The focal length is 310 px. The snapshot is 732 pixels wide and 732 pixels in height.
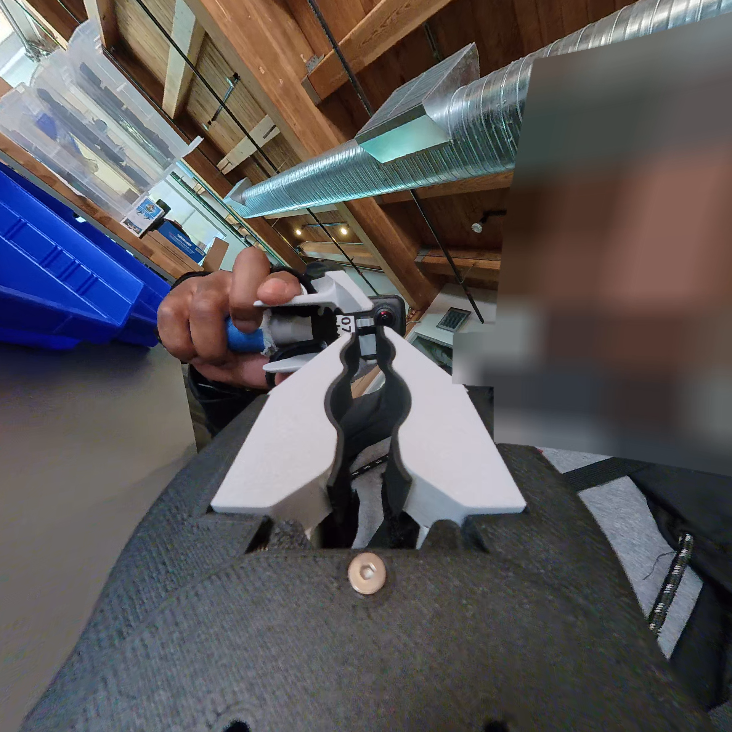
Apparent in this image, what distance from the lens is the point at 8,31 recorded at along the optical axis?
4.57 metres

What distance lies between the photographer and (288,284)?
179 mm

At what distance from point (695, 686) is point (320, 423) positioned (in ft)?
0.71

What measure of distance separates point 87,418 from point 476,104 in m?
2.05

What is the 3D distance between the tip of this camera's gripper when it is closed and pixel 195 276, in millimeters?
169

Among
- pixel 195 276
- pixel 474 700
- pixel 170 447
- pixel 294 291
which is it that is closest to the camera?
pixel 474 700

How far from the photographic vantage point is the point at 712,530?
181 mm

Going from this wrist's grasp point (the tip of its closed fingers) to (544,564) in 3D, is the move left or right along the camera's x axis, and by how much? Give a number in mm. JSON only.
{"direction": "right", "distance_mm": 32}

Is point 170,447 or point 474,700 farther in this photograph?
point 170,447

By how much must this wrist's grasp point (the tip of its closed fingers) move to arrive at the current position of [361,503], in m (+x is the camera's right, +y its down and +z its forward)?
(-0.004, 0.134, 0.109)

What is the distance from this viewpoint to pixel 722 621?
6.15 inches

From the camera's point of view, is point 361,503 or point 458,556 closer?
point 458,556

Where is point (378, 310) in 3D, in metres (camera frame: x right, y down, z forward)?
(0.012, -0.053, 0.293)

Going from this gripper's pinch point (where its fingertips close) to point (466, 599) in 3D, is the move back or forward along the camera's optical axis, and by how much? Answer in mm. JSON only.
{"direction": "back", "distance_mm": 105}

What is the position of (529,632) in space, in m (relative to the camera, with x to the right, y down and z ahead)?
(0.023, 0.038, 0.044)

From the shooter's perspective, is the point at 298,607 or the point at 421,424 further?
the point at 421,424

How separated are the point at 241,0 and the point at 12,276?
13.041 ft

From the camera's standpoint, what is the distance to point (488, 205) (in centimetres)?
324.3

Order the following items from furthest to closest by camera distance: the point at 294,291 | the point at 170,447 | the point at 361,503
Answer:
the point at 170,447
the point at 361,503
the point at 294,291

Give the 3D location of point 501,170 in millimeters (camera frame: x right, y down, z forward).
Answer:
(764, -1102, 1732)

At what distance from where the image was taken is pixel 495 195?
3079 mm

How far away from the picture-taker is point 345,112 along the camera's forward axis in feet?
11.28

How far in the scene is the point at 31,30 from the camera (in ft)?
15.60

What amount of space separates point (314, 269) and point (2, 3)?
8530mm

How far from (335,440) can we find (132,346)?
537 mm

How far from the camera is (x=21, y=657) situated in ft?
0.36

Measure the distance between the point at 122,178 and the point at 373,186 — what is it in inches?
74.37
